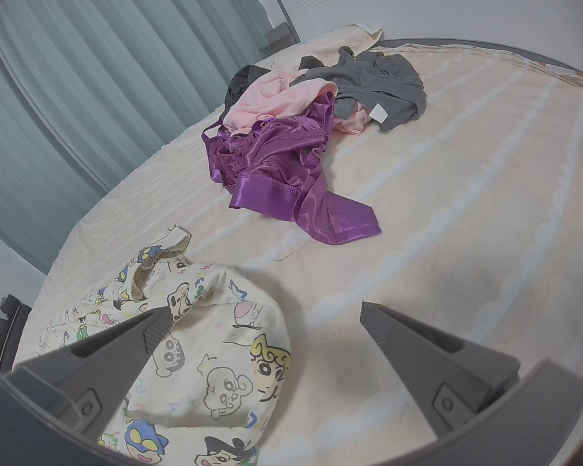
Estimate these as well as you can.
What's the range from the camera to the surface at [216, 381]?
13.7 centimetres

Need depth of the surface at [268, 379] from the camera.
11.6 centimetres

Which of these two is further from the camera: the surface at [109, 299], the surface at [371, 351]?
the surface at [109, 299]

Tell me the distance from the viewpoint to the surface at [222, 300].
18.0 centimetres

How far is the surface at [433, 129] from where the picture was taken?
21.2 centimetres

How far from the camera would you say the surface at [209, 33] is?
86.2 centimetres

